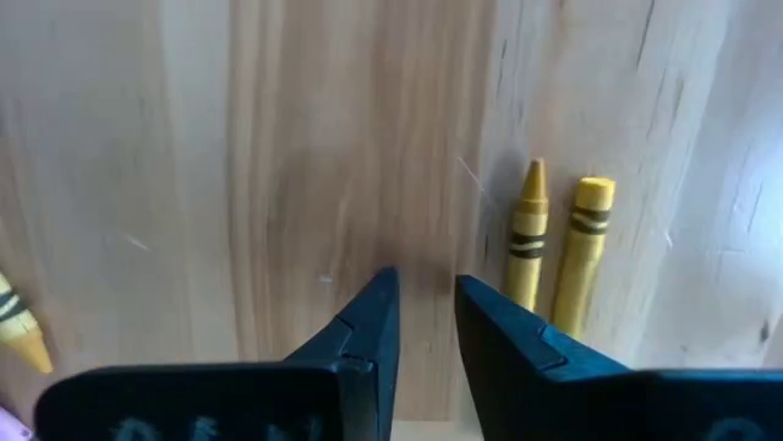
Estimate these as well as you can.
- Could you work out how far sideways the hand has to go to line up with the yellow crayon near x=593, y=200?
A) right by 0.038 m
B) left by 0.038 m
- A
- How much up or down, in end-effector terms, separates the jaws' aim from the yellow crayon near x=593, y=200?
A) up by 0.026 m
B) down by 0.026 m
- A
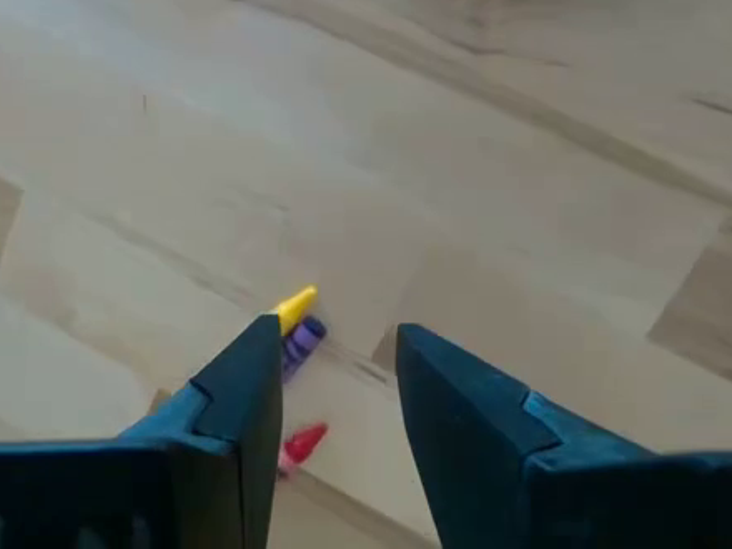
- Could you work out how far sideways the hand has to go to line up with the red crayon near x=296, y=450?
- Left by 0.012 m.
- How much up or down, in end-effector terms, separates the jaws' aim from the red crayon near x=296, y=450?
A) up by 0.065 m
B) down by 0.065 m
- B
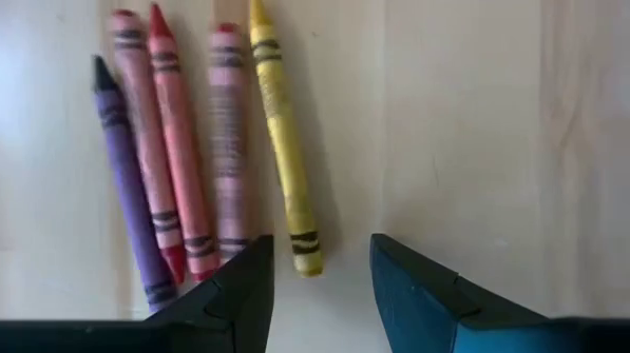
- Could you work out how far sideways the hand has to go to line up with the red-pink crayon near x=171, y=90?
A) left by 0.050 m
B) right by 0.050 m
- A
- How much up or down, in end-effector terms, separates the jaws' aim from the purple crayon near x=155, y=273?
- Down by 0.008 m.
